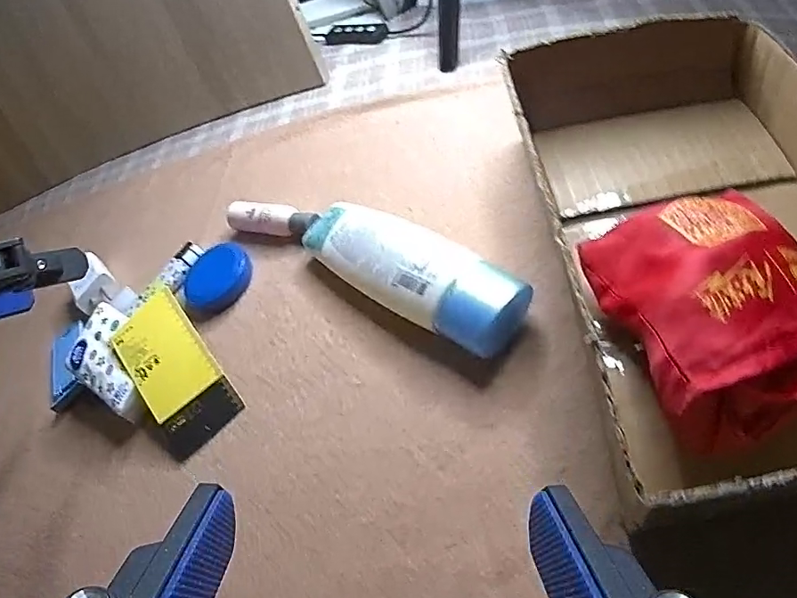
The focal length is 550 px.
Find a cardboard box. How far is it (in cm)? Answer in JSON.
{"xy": [651, 112], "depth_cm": 29.0}
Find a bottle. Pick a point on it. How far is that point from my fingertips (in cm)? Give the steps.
Where the fingertips would meet: at (383, 502), depth: about 12.9 cm
Bottle: at (433, 282), depth: about 25.7 cm
Ahead = object depth - fingertip depth = 25.7 - 12.9 = 12.8 cm
Right of the fingertips: about 2.4 cm
Down from the fingertips: about -6.9 cm
Distance = sqrt(ahead^2 + right^2 + down^2) = sqrt(12.8^2 + 2.4^2 + (-6.9)^2) = 14.7 cm
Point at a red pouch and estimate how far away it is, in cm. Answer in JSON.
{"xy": [740, 325], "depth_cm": 16.6}
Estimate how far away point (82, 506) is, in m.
0.307
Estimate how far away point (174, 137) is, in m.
0.496
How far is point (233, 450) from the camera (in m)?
0.286
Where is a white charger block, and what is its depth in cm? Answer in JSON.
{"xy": [101, 373], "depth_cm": 31.0}
